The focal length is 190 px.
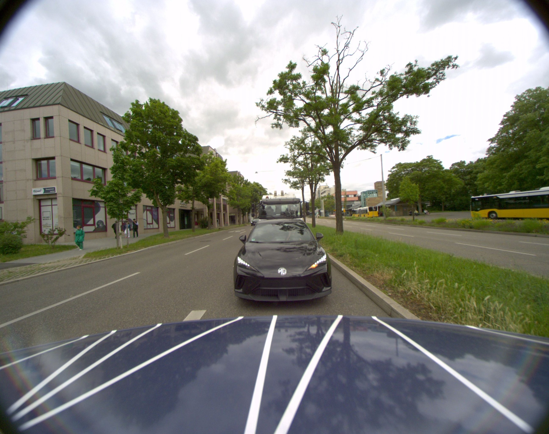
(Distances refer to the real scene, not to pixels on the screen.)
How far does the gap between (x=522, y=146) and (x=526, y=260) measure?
31.0 meters

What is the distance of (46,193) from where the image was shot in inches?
607

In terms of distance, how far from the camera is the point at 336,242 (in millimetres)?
9221

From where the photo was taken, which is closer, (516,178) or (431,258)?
(431,258)

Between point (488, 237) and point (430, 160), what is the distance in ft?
115

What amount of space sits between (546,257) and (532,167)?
1042 inches

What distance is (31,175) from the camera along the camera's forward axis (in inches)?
615

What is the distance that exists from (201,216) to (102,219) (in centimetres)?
1927

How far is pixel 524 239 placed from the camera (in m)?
10.8

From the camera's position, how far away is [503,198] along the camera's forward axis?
20.9m

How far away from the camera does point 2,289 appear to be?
16.9 feet

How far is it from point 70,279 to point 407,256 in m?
10.6

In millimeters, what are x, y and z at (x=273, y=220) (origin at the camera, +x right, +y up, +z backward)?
(-78, -67, -9175)

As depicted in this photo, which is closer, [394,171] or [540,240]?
[540,240]

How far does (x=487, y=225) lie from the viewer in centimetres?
1422

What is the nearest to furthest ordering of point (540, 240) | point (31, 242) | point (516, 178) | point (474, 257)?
1. point (474, 257)
2. point (540, 240)
3. point (31, 242)
4. point (516, 178)

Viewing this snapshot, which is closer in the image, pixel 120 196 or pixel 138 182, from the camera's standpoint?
pixel 120 196

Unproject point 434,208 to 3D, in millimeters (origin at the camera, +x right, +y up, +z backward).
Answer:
(52010, 3440, -62922)

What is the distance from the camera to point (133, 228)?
18.0 metres

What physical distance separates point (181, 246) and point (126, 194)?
4439mm

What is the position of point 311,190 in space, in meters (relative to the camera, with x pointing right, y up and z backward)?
(3.85, 3.05, -20.58)

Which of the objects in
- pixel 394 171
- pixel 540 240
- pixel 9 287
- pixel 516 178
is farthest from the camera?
pixel 394 171

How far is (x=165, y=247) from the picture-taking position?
12462mm
